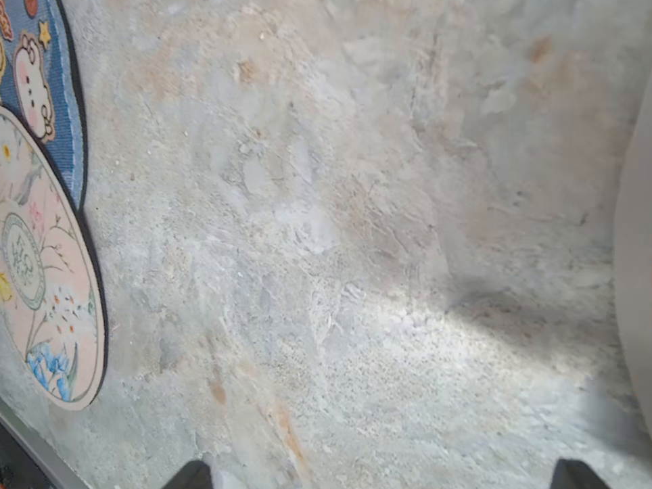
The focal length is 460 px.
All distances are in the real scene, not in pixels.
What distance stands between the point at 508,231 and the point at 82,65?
20.8 centimetres

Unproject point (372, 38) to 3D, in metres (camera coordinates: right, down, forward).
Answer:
(0.013, -0.051, 0.117)

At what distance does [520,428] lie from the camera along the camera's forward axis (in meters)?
0.115

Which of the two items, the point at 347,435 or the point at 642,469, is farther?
the point at 347,435

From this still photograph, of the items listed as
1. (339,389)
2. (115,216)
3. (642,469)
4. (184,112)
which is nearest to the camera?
(642,469)

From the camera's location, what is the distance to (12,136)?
0.283 meters

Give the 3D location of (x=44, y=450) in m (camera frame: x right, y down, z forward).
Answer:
(-0.209, 0.144, 0.386)

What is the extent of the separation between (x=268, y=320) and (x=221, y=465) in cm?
8.4

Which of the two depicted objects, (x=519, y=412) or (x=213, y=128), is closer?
(x=519, y=412)

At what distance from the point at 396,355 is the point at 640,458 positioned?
6.5 cm

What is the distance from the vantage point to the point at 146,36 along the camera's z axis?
0.601 ft

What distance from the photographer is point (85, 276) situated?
0.265m

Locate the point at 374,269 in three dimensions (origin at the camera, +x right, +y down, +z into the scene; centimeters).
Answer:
(1.5, 0.7, 13.5)

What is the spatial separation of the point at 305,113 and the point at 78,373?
0.245 m

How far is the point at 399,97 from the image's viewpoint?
11.6 cm

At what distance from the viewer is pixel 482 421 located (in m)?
0.122

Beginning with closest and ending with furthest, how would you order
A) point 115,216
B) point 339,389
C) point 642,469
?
1. point 642,469
2. point 339,389
3. point 115,216

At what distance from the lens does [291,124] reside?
14.3 cm

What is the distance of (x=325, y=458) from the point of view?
170 millimetres

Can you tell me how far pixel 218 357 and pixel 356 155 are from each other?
0.365 feet

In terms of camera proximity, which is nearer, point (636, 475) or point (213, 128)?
point (636, 475)

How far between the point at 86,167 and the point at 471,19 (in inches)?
8.23

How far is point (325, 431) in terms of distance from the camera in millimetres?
166
